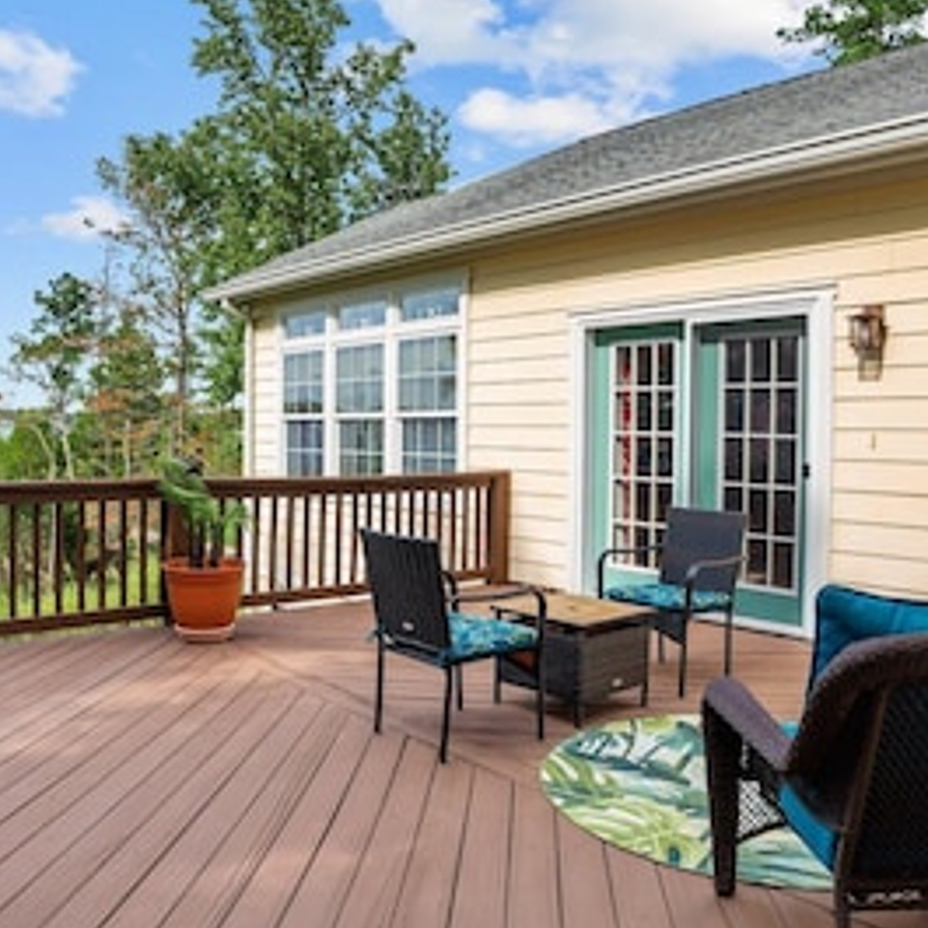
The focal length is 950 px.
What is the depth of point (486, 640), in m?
3.668
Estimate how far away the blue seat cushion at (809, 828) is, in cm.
205.5
